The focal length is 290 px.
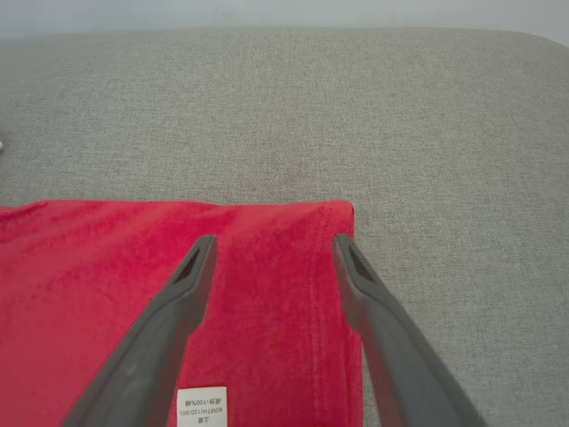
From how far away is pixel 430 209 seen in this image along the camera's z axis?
195mm

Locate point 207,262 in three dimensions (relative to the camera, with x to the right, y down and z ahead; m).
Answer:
(-0.025, 0.016, 0.093)

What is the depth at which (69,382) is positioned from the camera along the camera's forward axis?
0.482 ft

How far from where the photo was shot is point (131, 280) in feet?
0.557

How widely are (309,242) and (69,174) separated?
17.7cm

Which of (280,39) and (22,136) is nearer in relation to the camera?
(22,136)

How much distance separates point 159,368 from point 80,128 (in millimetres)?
231

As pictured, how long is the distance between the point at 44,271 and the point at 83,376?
6.8 cm

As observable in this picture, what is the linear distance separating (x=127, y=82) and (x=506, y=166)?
31.5 centimetres

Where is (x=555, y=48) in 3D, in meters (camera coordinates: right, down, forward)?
(0.309, -0.189, 0.315)

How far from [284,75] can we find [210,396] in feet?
0.795

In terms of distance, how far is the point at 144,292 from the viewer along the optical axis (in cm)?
16.7

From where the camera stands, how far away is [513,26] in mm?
420

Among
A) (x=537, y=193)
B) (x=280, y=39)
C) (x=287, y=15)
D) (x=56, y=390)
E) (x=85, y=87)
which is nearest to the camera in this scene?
(x=56, y=390)

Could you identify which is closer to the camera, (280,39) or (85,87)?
(85,87)

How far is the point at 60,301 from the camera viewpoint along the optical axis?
0.164 metres

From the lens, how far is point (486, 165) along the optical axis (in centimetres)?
21.4

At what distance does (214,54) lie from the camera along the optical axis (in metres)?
0.271

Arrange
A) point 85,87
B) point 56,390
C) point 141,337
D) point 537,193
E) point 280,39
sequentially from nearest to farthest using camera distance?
point 141,337, point 56,390, point 537,193, point 85,87, point 280,39

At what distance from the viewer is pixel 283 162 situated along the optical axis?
0.209m

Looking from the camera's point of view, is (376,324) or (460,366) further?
(460,366)

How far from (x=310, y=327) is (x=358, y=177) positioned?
105mm

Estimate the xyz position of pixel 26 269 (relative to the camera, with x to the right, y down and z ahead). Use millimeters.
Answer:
(-156, 34, 171)
